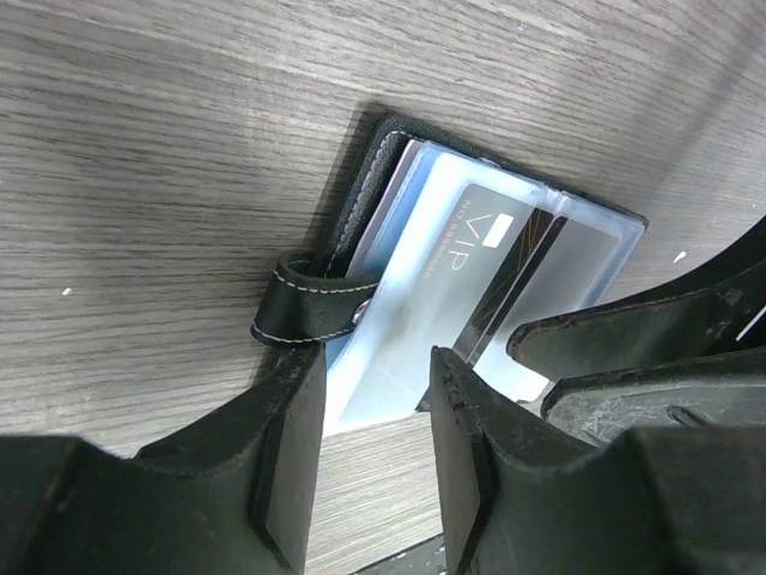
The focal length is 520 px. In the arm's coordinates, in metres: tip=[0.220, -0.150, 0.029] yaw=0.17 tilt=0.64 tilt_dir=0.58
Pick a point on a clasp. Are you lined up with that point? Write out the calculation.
Clasp: pixel (309, 314)
Spot straight below the gripper: (365, 342)
Offset right in the picture ≈ -0.018 m
Offset up in the picture ≈ 0.020 m
Picture right, in the arm's axes = (cos(yaw), sin(yaw)) = (cos(0.17), sin(0.17)) = (0.986, 0.169)
Picture up, in the arm's axes = (-sin(yaw), cos(yaw)) = (-0.169, 0.986)
Move = offset right · picture right + offset up · picture up = -0.018 · (0.986, 0.169) + 0.020 · (-0.169, 0.986) = (-0.021, 0.017) m
Goal = tip + move = (0.220, -0.150) + (-0.021, 0.017) = (0.199, -0.133) m
Distance to move = √((-0.021)² + 0.017²) = 0.027 m
Lined up (within 0.02 m)? 0.027 ≥ 0.02, so no
